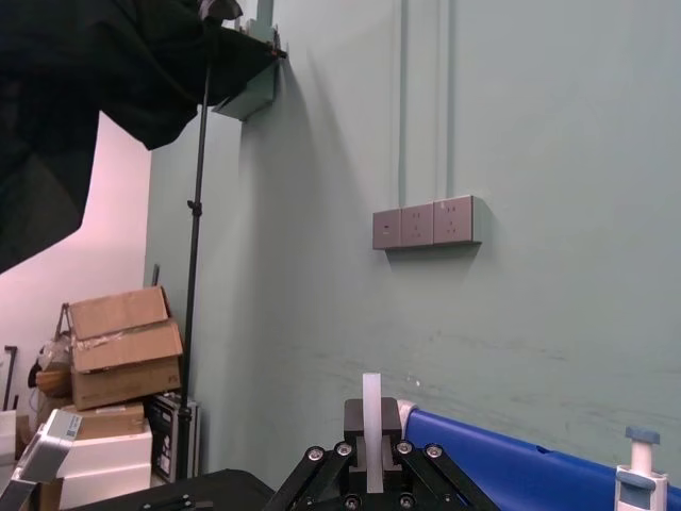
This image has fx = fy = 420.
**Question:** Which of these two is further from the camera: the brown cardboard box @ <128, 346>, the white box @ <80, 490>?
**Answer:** brown cardboard box

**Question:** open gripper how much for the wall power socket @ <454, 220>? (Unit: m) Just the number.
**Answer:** 0.082

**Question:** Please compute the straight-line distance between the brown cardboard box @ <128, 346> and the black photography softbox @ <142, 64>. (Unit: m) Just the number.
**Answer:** 1.095

